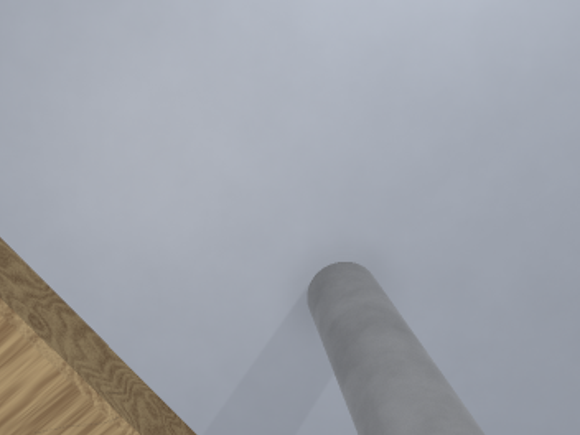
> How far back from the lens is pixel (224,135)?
88.1 centimeters.
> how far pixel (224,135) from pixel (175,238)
13.7 centimeters.
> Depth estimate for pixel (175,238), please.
90.3 centimeters.
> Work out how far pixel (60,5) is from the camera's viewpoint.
82.7 centimeters.
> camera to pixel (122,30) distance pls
84.1 centimeters.
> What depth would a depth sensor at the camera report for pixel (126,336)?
92.6 centimeters.
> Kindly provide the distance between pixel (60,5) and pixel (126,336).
40.1 centimeters.
